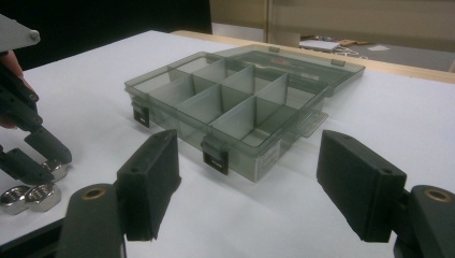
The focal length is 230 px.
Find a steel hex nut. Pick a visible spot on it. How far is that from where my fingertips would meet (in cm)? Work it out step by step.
Where the fingertips would meet: at (245, 147), depth ≈ 11.2 cm
Steel hex nut: at (43, 197), depth ≈ 18.5 cm
Forward = object depth - fingertip depth = 18.5 - 11.2 = 7.3 cm
Right of the fingertips ≈ -15.6 cm
Down from the fingertips ≈ 4.6 cm
Straight-line distance = √(forward² + right² + down²) = √(7.3² + (-15.6)² + 4.6²) = 17.8 cm
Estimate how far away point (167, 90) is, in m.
0.267
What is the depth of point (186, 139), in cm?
24.1
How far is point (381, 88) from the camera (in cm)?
30.9
